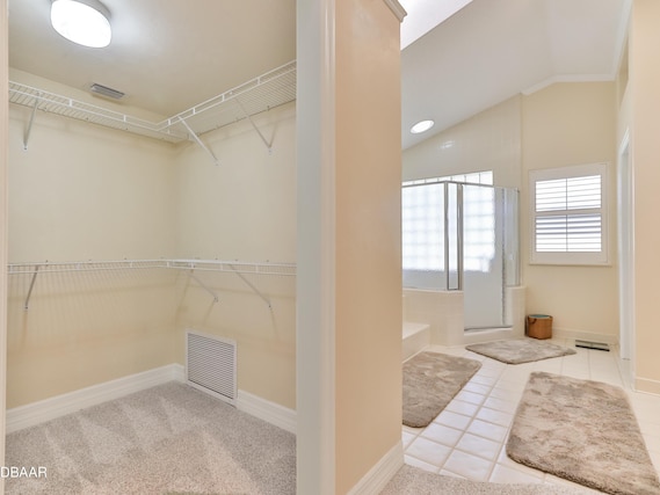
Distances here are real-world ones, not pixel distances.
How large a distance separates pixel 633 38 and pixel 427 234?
7.13 ft

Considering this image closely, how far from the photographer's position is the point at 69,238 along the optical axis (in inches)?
81.3

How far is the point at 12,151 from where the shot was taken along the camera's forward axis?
1.83 metres

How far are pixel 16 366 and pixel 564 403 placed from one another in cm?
337

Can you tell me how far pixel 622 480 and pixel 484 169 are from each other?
3401 millimetres

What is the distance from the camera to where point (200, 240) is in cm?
243

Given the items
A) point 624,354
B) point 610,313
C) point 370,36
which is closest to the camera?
point 370,36

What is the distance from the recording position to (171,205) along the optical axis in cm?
259

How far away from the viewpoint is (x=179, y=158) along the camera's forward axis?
2599mm

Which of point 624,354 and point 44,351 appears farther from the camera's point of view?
point 624,354

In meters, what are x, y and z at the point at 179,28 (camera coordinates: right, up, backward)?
(-0.74, 1.07, -1.61)

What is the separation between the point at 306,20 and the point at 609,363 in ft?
11.9

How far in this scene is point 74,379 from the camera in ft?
6.88

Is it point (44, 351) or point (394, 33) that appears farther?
point (44, 351)

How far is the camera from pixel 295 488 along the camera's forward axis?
1.41 m

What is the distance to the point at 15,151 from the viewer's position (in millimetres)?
1857

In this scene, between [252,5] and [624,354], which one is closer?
[252,5]

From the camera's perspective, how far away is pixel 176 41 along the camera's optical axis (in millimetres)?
1688

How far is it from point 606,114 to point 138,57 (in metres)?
4.36

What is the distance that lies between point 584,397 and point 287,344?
208cm

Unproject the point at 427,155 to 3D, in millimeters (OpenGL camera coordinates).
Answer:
(1315, 1242, -4502)

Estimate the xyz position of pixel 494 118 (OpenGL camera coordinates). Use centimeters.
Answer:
(200, 157, -407)

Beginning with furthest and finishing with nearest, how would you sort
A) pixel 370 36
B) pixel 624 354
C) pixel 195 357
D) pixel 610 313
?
pixel 610 313, pixel 624 354, pixel 195 357, pixel 370 36
